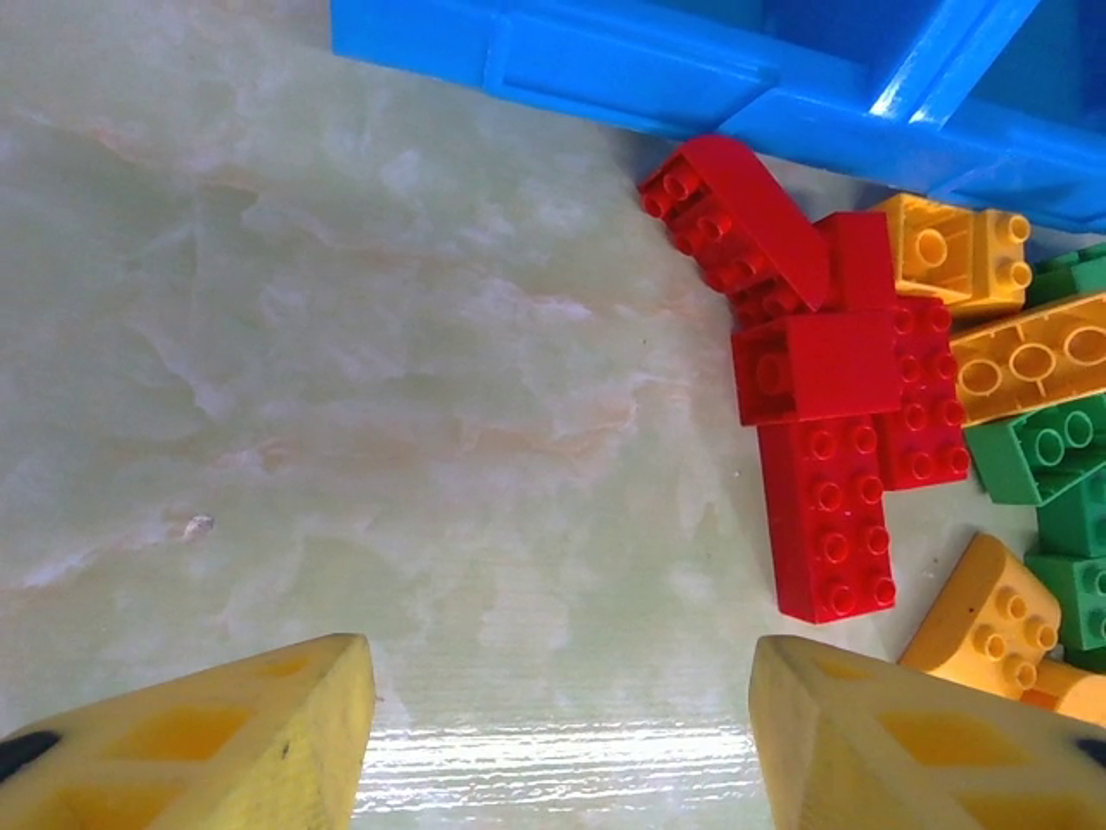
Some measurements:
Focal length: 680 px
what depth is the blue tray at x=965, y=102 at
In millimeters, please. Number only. 194
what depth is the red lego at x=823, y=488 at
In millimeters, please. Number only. 212
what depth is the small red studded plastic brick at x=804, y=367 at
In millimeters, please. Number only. 201
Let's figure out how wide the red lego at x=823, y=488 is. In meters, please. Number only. 0.036
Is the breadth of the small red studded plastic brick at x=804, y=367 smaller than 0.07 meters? yes
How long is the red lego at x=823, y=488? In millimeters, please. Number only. 60
